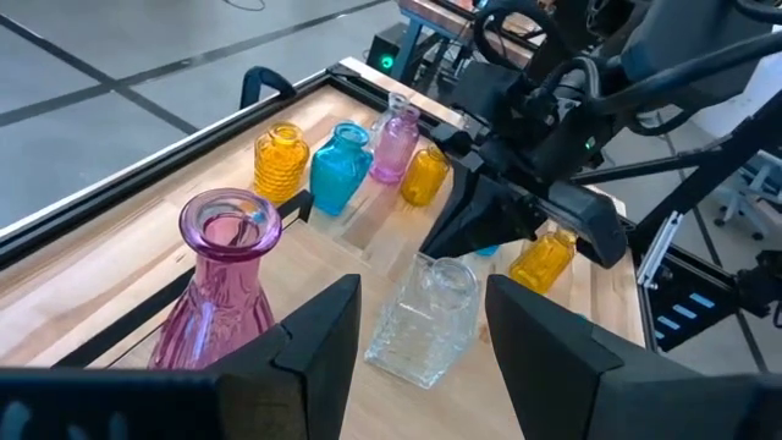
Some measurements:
What offset, measured in the gripper's frame, separates the fingertips from the flared lip at 222,251 (cm)? Tell me briefly. Answer: Roughly 6.6 cm left, 0.2 cm up and 2.2 cm forward.
